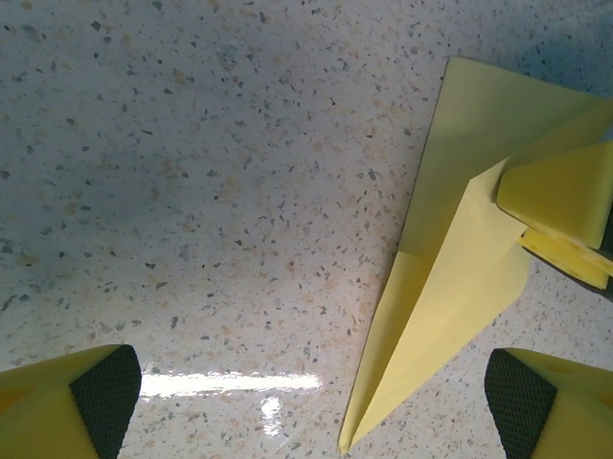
### how far left-right is the paper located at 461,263 relative to the hand
A: right 65 mm
B: left 65 mm
A: right 65 mm

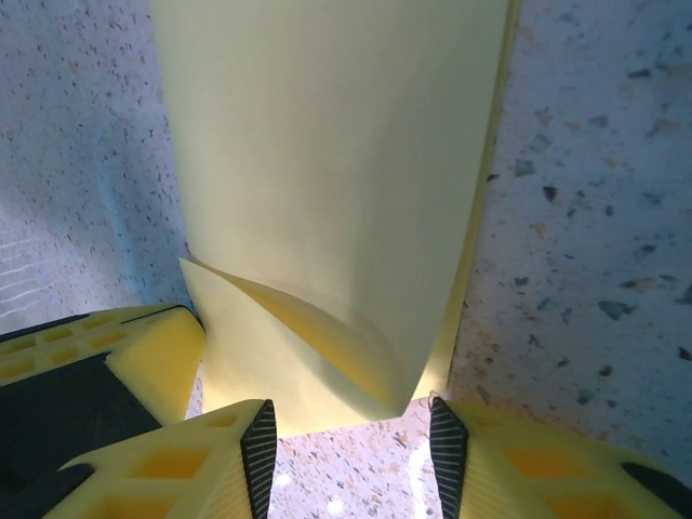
### how far left-right is the paper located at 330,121 relative to the hand
In millimeters, please.
left 5 mm

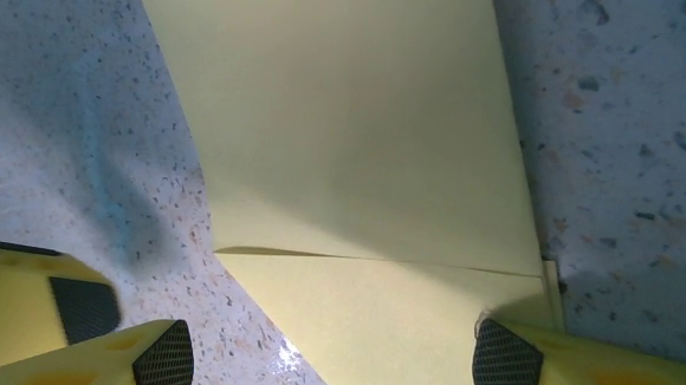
### how far left-right is the yellow paper located at 323,21 relative to the hand
In millimeters, please.
left 3 mm

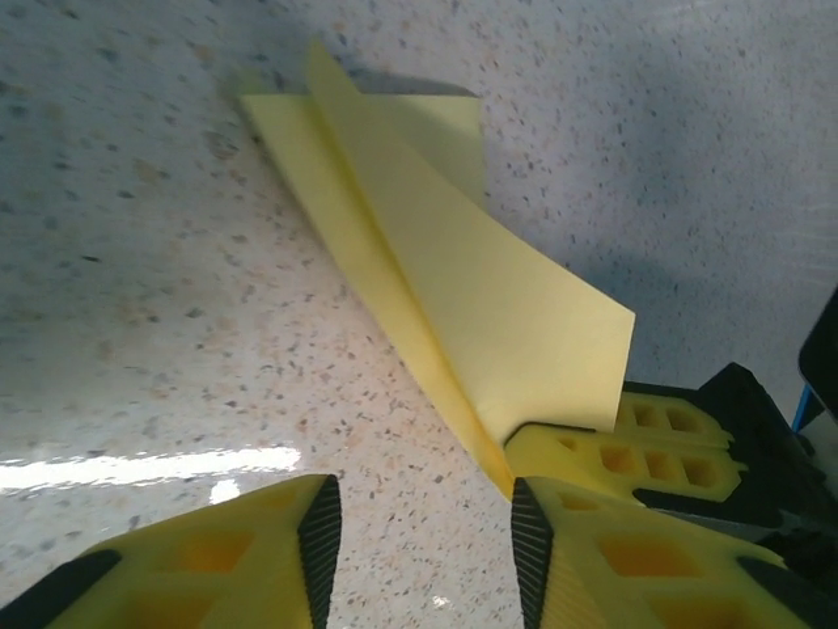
### how far left-right is the paper located at 504,337 relative to the hand
A: left 21 mm
B: right 21 mm
B: right 21 mm

